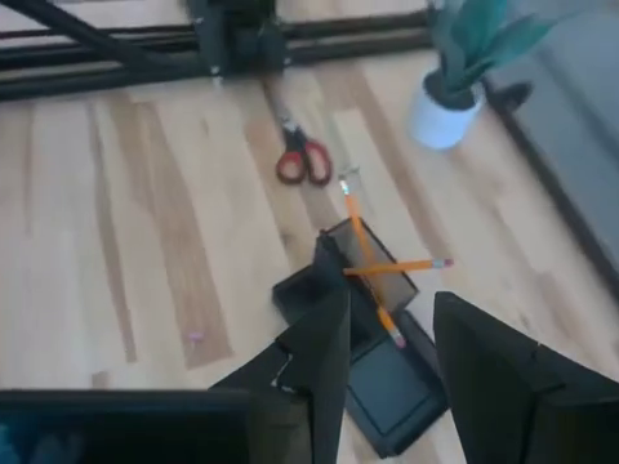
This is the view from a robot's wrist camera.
How far ahead of the fingertips is the orange pencil at column 391, row 268, measured along the gripper's pointing direction? No need to be exact. Tell me briefly.
27 cm ahead.
